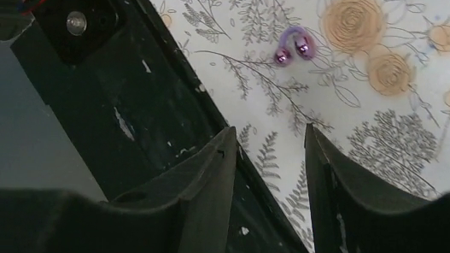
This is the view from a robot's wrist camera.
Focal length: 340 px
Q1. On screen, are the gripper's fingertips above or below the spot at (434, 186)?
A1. Above

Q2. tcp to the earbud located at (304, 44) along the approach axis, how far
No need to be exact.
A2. ~8 centimetres

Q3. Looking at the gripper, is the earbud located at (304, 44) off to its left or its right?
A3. Right

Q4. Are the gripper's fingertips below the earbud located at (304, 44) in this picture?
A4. Yes

